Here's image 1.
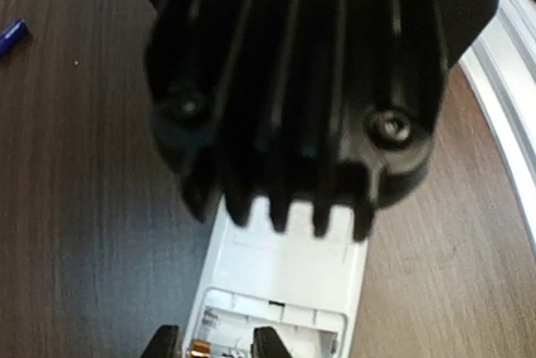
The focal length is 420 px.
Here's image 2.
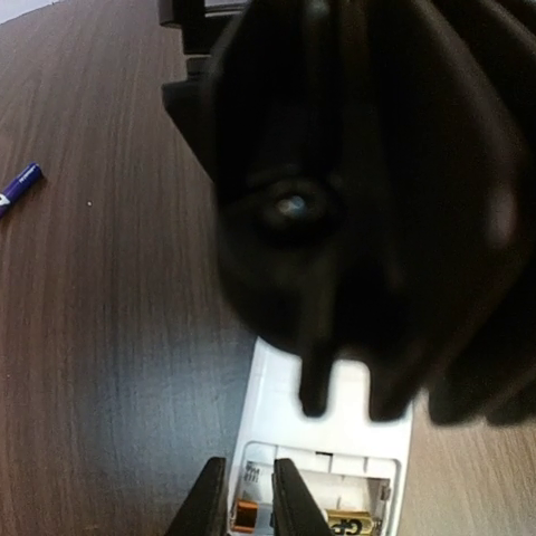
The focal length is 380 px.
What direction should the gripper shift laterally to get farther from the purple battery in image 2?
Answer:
right
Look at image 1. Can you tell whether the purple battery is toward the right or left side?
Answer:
left
